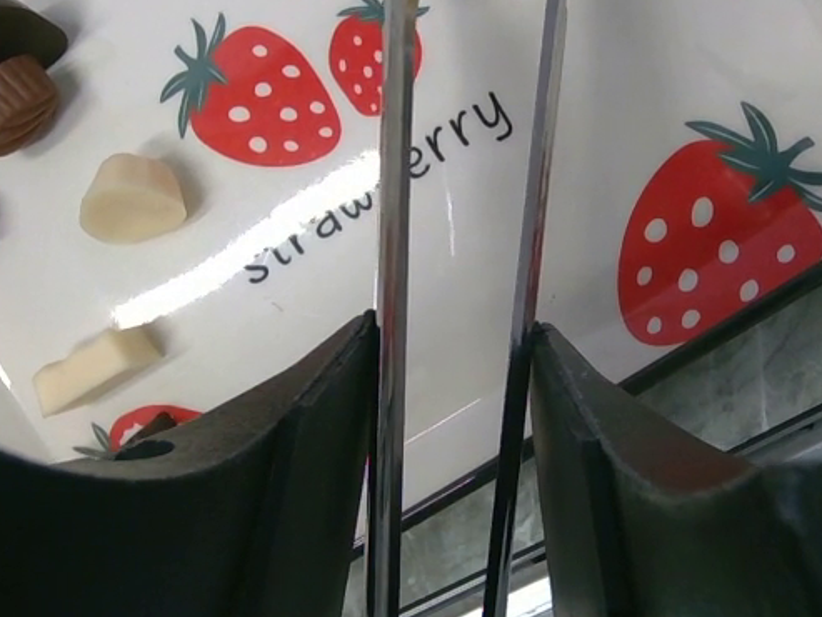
Prompt: Suppose the white strawberry tray at [736, 35] gets bumped leftward in the photo. Does that move it toward the centre?
Response: yes

Prompt: For someone behind the camera facing the same way, is the white strawberry tray at [736, 35] on their left-hand side?
Response: no

